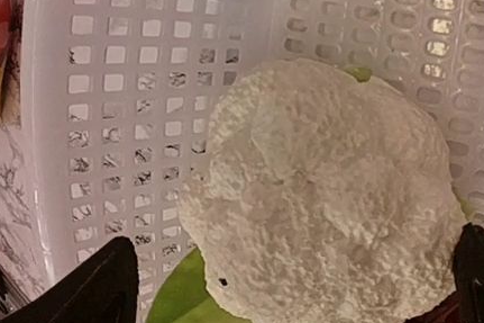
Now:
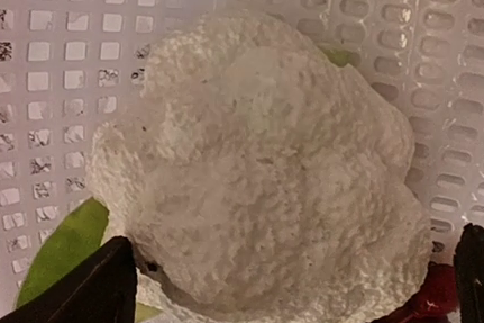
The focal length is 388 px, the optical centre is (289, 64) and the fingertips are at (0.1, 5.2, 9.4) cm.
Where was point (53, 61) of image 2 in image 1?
[128, 64]
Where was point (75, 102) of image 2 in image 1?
[146, 101]
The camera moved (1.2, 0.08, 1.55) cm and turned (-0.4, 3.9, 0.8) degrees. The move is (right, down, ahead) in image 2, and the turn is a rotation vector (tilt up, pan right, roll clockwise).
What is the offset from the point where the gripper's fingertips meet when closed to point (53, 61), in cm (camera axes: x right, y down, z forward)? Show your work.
In image 1: (128, 64)
Lens distortion: too large to triangulate
Depth by eye ~ 11.7 cm
Right of the camera ~ -8.1 cm
Down from the camera ~ -0.1 cm
From the fingertips = (right, down, depth) - fingertips = (-8.1, -0.1, 11.7) - (0.1, 5.2, 9.4) = (-8.2, -5.3, 2.3) cm
Between the fingers? no
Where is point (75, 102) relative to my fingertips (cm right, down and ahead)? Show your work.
In image 1: (146, 101)
Lens distortion: too large to triangulate
Depth by eye ~ 12.7 cm
Right of the camera ~ -7.8 cm
Down from the camera ~ 1.4 cm
From the fingertips = (right, down, depth) - fingertips = (-7.8, 1.4, 12.7) - (0.1, 5.2, 9.4) = (-7.9, -3.8, 3.3) cm
Between the fingers? no
